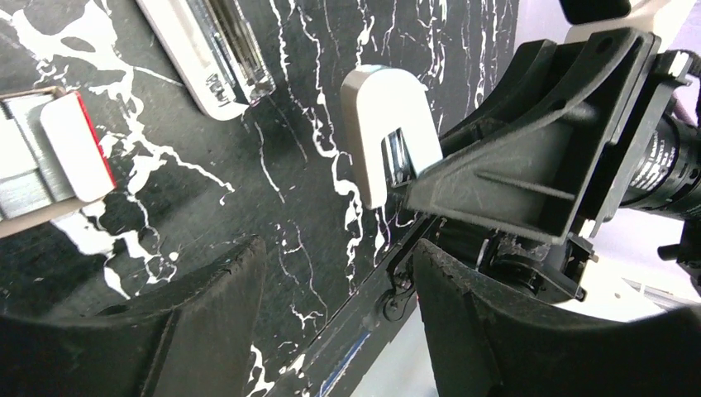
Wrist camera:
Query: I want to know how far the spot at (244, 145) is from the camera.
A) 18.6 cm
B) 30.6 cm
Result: A
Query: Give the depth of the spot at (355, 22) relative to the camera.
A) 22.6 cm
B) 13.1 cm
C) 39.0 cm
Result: A
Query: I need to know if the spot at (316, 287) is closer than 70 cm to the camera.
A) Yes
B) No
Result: A
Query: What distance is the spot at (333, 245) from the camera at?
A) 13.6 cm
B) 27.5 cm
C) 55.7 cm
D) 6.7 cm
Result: B
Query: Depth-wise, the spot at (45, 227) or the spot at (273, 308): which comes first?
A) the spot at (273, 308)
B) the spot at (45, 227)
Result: B
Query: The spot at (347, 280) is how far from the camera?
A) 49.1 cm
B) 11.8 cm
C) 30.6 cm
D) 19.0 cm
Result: C
